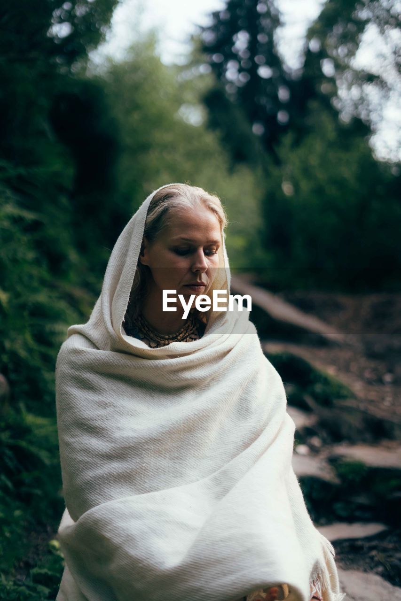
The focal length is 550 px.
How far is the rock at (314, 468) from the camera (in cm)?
412.9
